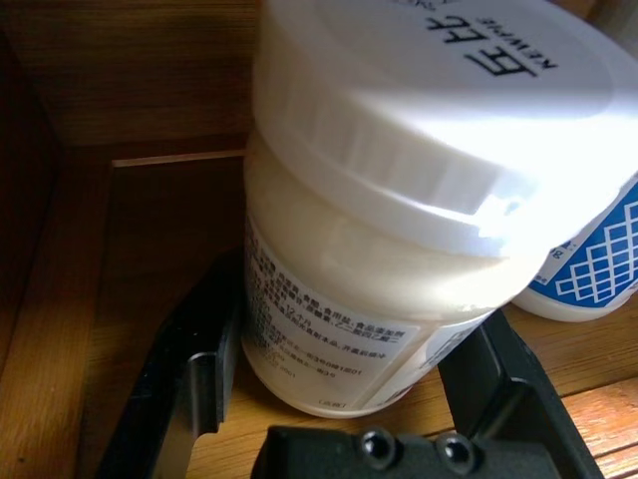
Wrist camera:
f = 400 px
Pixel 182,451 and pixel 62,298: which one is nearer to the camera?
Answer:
The nearer one is pixel 182,451.
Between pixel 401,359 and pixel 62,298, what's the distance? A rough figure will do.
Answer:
0.11 m or so.
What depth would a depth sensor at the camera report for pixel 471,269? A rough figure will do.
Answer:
I'd estimate 0.06 m.
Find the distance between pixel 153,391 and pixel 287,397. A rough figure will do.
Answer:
0.03 m or so.
